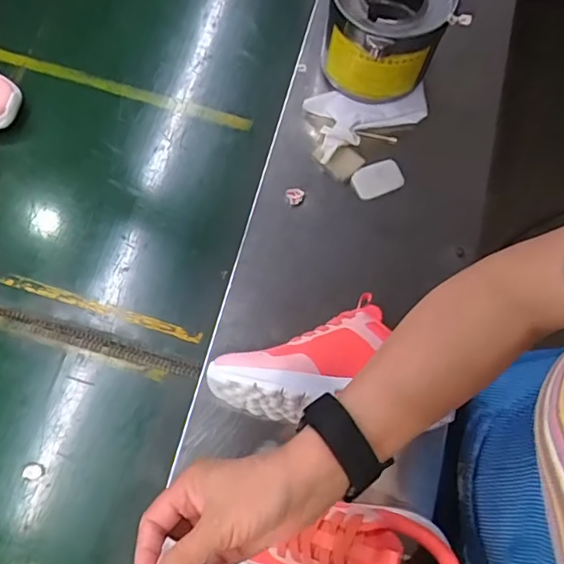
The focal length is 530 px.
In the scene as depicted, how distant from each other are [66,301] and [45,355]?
0.067m

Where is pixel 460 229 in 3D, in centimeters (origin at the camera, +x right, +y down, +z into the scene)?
(21.0, -6.1, 64.2)

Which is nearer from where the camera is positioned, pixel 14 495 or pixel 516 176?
pixel 14 495

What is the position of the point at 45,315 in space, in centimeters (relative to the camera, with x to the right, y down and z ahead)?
(-27.4, 3.9, 59.1)

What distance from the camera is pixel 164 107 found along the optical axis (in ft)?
2.338

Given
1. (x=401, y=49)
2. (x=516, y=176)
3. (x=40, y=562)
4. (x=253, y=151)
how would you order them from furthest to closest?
1. (x=516, y=176)
2. (x=253, y=151)
3. (x=401, y=49)
4. (x=40, y=562)

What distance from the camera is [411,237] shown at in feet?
2.132

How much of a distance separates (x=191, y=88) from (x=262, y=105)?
0.361 feet

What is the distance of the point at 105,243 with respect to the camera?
0.632 m

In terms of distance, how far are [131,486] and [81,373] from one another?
0.451 feet

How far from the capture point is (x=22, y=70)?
0.701 metres

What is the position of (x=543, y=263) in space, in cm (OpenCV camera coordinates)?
(16.3, -1.1, 34.2)

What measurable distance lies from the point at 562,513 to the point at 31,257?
578mm

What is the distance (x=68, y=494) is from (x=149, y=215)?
337mm

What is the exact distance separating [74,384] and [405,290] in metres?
0.395

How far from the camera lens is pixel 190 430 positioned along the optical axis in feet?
1.779

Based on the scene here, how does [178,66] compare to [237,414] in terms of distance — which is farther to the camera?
[178,66]

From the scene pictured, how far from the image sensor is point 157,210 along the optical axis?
2.162ft

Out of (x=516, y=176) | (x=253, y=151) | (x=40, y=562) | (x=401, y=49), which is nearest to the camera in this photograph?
(x=40, y=562)

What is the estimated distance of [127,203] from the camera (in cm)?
66.2

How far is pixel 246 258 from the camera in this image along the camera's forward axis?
610 millimetres

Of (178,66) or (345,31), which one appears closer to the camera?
(345,31)

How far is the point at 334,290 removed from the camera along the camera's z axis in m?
0.626
